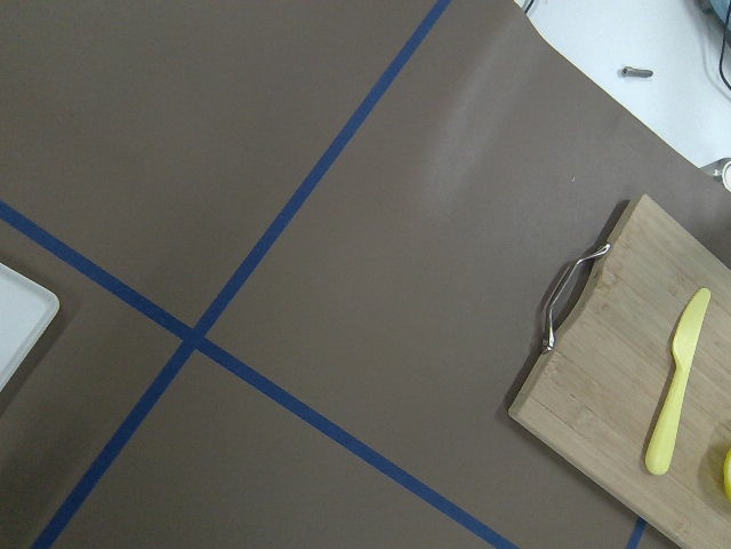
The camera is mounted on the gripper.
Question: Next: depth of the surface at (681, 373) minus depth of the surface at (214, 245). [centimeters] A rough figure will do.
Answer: 7

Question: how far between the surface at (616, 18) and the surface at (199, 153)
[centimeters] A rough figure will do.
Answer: 56

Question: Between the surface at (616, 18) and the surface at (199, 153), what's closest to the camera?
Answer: surface at (199, 153)

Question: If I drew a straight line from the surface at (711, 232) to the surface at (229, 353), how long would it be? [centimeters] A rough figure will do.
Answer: 47

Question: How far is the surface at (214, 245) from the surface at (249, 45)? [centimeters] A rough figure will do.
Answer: 16

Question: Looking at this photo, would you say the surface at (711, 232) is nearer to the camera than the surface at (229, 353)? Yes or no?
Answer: no

